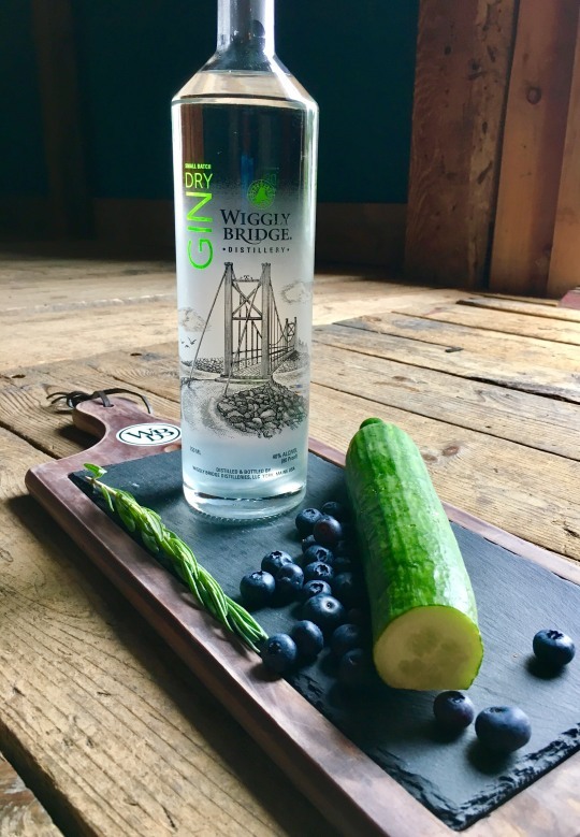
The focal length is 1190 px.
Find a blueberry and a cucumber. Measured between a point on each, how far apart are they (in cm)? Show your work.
Blueberry: pixel (503, 729), depth ≈ 40.2 cm
Cucumber: pixel (409, 566), depth ≈ 43.6 cm
Offset in the image plane ≈ 5.8 cm
Depth offset = 43.6 − 40.2 = 3.4 cm
Total distance = √(offset in the image plane² + depth offset²) = √(5.8² + 3.4²) = 6.7 cm
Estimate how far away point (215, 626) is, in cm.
45.7
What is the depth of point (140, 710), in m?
0.43
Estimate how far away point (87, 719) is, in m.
0.43
